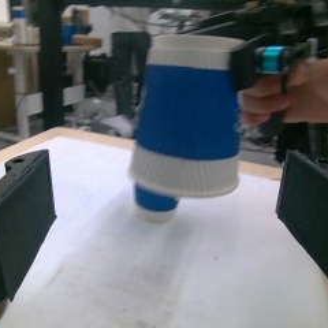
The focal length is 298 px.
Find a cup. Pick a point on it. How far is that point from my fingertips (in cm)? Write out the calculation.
Where the fingertips would meet: at (164, 183), depth: about 11.4 cm
Cup: at (187, 116), depth: about 17.8 cm
Ahead = object depth - fingertip depth = 17.8 - 11.4 = 6.4 cm
Right of the fingertips: about 1.9 cm
Down from the fingertips: about -3.6 cm
Straight-line distance = sqrt(ahead^2 + right^2 + down^2) = sqrt(6.4^2 + 1.9^2 + (-3.6)^2) = 7.6 cm
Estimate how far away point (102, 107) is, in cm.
334.3
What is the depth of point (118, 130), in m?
2.079
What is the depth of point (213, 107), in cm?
17.5
